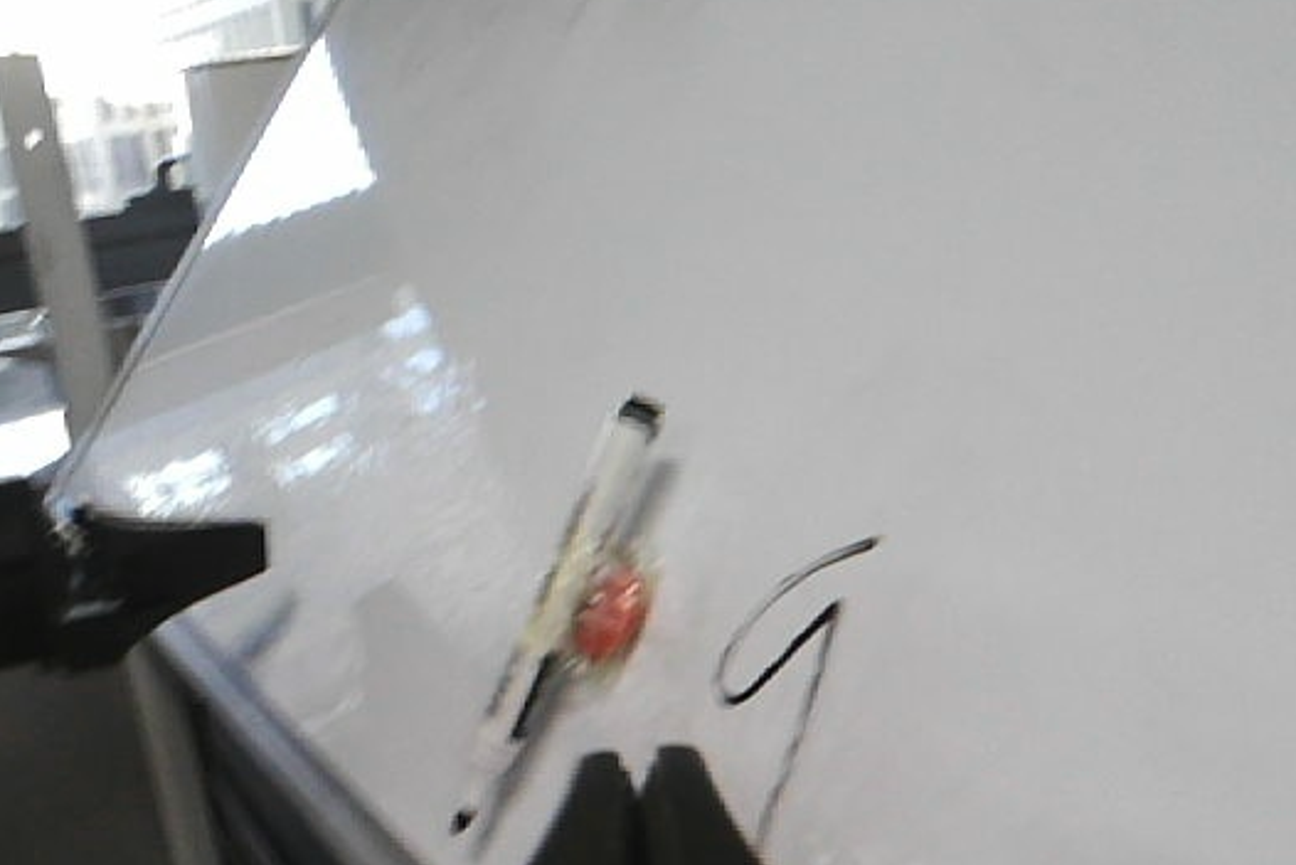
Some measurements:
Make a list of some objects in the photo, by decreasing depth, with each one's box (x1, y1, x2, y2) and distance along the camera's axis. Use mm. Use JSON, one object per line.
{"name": "white marker", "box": [451, 394, 663, 833], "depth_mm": 367}
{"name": "red ball", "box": [572, 564, 650, 663], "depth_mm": 366}

